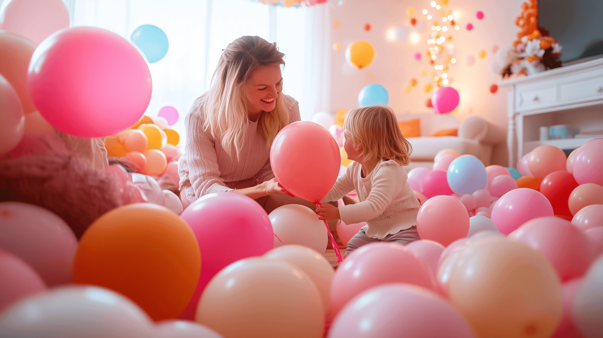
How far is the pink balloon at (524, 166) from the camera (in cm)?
269.5
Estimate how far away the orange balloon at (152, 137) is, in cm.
292.6
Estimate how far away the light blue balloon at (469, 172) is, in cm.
201.6
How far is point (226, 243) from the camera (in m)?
0.839
